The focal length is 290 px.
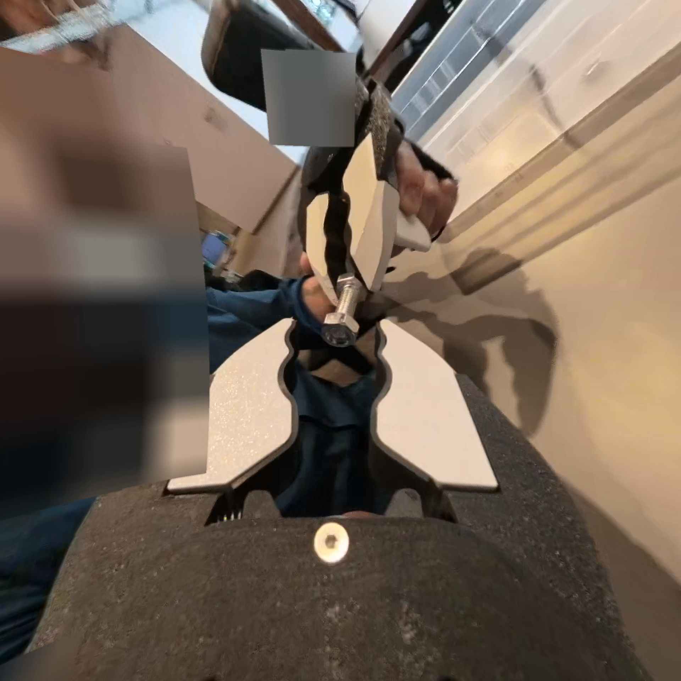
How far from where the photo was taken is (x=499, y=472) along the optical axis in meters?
0.07

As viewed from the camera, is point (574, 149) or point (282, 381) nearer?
point (282, 381)

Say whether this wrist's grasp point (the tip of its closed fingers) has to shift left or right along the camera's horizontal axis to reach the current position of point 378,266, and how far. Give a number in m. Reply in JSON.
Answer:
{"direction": "right", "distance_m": 0.022}

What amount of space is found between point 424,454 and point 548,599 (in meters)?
0.03

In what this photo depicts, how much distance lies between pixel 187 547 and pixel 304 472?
37.9 cm

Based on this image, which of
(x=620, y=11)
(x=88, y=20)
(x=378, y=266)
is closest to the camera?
(x=378, y=266)

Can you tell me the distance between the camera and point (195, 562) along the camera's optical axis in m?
0.05

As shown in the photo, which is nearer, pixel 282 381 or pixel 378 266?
pixel 282 381

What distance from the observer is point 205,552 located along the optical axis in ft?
0.16

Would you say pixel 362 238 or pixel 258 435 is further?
pixel 362 238

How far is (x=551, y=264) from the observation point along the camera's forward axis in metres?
0.25

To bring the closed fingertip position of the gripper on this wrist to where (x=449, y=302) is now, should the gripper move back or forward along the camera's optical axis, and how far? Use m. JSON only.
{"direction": "forward", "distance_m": 0.173}

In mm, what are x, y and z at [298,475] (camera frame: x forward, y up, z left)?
(394, -185, 57)

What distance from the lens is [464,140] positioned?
284 millimetres

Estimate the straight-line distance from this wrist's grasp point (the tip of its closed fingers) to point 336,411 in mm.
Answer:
338

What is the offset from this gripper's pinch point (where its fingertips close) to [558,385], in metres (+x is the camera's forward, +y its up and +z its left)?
(0.064, -0.041, -0.162)

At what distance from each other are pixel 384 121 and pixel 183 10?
6.97 metres

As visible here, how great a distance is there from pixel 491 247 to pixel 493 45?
0.29 m

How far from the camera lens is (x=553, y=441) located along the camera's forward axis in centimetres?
19.8

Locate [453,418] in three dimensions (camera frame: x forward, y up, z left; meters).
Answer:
(0.077, -0.021, -0.031)

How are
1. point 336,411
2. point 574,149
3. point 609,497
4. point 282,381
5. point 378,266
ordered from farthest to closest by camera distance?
1. point 336,411
2. point 574,149
3. point 609,497
4. point 378,266
5. point 282,381

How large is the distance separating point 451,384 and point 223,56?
0.21 metres

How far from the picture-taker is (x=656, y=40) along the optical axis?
0.23m

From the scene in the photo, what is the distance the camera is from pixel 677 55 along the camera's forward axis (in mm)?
230

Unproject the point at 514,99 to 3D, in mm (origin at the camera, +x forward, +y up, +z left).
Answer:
(257, 217, -157)

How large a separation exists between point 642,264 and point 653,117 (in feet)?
0.44

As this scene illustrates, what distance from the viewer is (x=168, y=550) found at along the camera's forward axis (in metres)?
0.05
